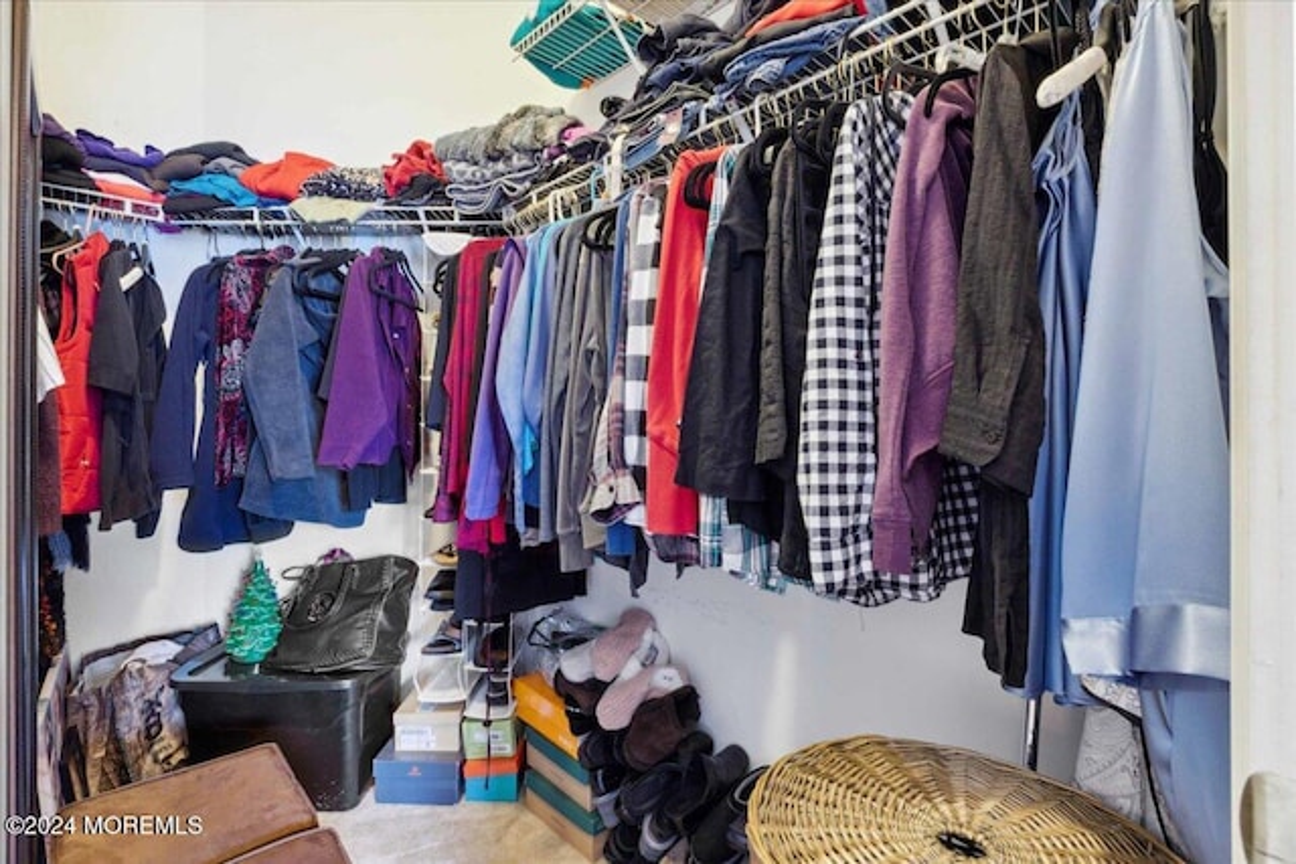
Prompt: Of the blue shirt at (1062, 385) and the black handbag at (347, 616), which lies nearer to the camera?
Response: The blue shirt

Prompt: How far off is point (1280, 519) from whoever took this picture? A rough figure will do.
Response: 52cm

Prompt: Measure the black plastic bin at (292, 719) to the blue shirt at (1062, 385), straight line. A rough figure will do.
Response: 169cm

Prompt: If I'm looking through this camera, how far away is the black plastic bin at (292, 719)? A rough figure will do.
Response: 167cm

Prompt: Between the black handbag at (347, 616) and the shoe at (703, 786), how far is it? A rough figure will do.
Response: 99cm

Prompt: Tell me: the shoe at (703, 786) or point (1193, 622), which is nearer the camera?
Response: Point (1193, 622)

